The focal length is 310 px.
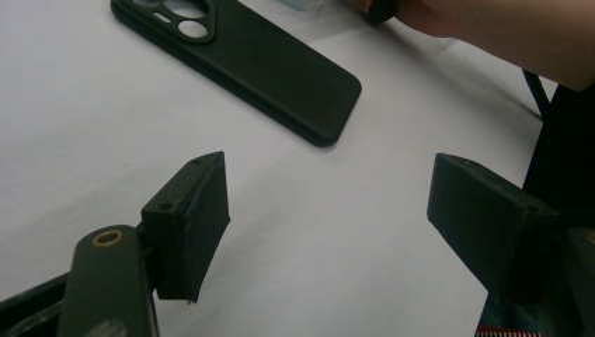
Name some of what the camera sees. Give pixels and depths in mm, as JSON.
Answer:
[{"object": "black case", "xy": [246, 63], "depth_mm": 196}]

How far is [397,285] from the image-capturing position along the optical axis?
0.166 m

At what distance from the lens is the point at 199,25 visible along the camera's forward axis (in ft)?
0.649

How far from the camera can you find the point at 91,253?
60 mm

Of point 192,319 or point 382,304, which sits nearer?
point 192,319

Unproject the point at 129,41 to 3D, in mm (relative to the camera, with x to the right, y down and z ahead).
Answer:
(-101, -77, 182)

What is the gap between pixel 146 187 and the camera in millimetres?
142

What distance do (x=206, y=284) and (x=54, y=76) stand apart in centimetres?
13.0

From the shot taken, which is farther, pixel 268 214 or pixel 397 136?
pixel 397 136

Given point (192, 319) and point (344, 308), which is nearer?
point (192, 319)

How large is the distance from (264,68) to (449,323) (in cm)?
18.7

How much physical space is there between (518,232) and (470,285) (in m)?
0.138

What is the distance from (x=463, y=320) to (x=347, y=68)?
0.643 feet

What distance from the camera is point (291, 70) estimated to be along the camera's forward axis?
0.209m

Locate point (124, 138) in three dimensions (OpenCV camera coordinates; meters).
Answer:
(-0.086, -0.015, 0.150)

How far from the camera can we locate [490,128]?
292 millimetres

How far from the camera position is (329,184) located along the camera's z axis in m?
0.184

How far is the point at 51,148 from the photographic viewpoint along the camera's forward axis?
13.5cm
